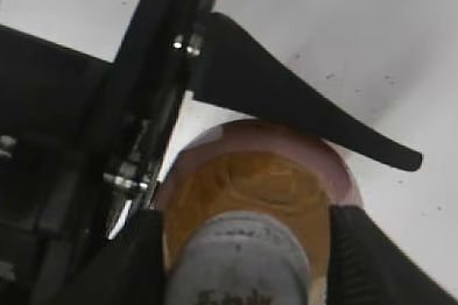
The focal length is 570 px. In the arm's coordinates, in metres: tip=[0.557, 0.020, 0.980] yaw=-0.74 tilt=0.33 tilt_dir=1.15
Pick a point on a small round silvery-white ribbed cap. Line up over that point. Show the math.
Small round silvery-white ribbed cap: pixel (240, 278)
Going straight down, the gripper lands at: (249, 252)
Gap right in the image ~ 0.000 m
Gap up in the image ~ 0.000 m
Image right, in the arm's axes = (cos(yaw), sin(yaw)) = (cos(-0.74), sin(-0.74)) = (0.738, -0.674)
Image up, in the arm's axes = (-sin(yaw), cos(yaw)) = (0.674, 0.738)
Move = gap right * image right + gap up * image up = 0.000 * (0.738, -0.674) + 0.000 * (0.674, 0.738) = (0.000, 0.000) m
Target = tip + move = (0.557, 0.020) + (0.000, 0.000) = (0.557, 0.020) m
Distance to move = sqrt(0.000**2 + 0.000**2) = 0.000 m
Lined up already (within 0.02 m)? 0.000 < 0.02, so yes
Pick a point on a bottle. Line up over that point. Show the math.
Bottle: pixel (245, 197)
Going straight down, the gripper lands at: (249, 252)
Gap right in the image ~ -0.003 m
Gap up in the image ~ 0.007 m
Image right, in the arm's axes = (cos(yaw), sin(yaw)) = (cos(-0.74), sin(-0.74)) = (0.738, -0.674)
Image up, in the arm's axes = (-sin(yaw), cos(yaw)) = (0.674, 0.738)
Move = gap right * image right + gap up * image up = -0.003 * (0.738, -0.674) + 0.007 * (0.674, 0.738) = (0.003, 0.007) m
Target = tip + move = (0.557, 0.020) + (0.003, 0.007) = (0.560, 0.027) m
Distance to move = sqrt(0.003**2 + 0.007**2) = 0.008 m
Lined up already (within 0.02 m)? 0.008 < 0.02, so yes
